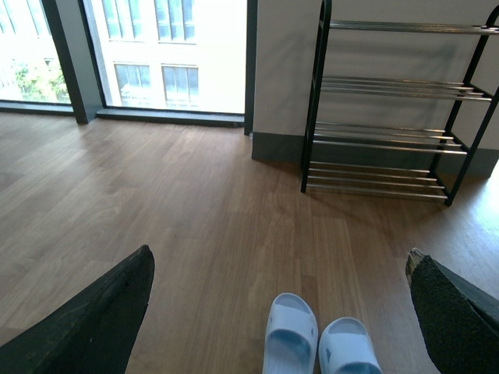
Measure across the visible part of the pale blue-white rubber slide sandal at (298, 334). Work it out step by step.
Actual span ~ 10.0 cm
Edge pixels: (266, 332), (318, 336)
Apparent span = sqrt((318 - 266)**2 + (336 - 332)**2) = 52 px
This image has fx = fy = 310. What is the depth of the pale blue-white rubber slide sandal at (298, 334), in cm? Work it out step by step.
Depth = focal length * actual span / apparent span = 310 * 10.0 / 52 = 59.6 cm
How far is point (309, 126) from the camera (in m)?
1.029
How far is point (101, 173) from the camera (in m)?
1.172
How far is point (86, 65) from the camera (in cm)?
157.6
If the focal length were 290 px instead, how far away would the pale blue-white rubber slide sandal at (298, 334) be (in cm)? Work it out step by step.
Depth = focal length * actual span / apparent span = 290 * 10.0 / 52 = 55.8 cm
